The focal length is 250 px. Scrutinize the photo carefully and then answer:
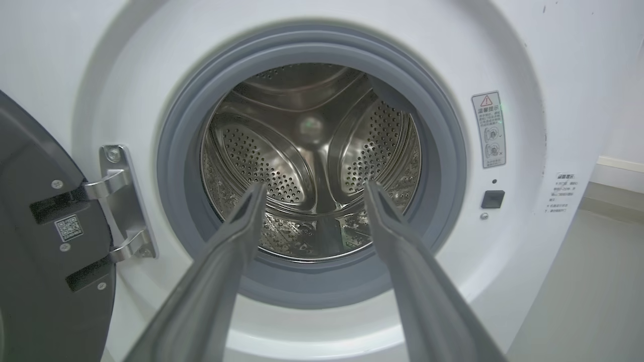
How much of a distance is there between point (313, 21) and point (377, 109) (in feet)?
1.473

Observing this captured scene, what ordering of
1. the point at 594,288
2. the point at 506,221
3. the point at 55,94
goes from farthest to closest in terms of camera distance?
the point at 594,288
the point at 506,221
the point at 55,94

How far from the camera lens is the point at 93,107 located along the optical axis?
227 millimetres

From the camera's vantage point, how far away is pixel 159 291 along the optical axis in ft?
1.054

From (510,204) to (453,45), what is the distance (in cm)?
19.4

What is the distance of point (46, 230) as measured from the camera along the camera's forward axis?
19.5 cm

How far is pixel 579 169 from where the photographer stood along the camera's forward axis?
0.251 meters

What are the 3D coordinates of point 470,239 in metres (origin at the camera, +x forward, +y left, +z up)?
(0.305, -0.186, -0.080)

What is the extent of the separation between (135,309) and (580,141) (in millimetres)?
552

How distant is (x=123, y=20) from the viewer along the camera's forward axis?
0.648ft

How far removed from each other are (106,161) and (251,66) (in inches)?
7.23

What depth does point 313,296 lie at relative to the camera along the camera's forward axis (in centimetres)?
33.6

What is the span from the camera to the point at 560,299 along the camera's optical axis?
0.694 m

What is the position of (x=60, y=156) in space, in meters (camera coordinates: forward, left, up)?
(0.205, 0.228, 0.017)

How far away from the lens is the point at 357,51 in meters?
0.219

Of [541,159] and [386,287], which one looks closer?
[541,159]

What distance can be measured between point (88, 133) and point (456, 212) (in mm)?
403

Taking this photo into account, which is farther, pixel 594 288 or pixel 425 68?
pixel 594 288

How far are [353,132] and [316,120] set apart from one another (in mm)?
103

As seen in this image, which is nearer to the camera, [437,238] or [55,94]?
[55,94]

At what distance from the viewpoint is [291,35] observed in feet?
0.704

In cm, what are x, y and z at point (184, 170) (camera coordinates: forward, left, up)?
(26.7, 14.9, 0.5)

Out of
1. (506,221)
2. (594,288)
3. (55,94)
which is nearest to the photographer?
(55,94)
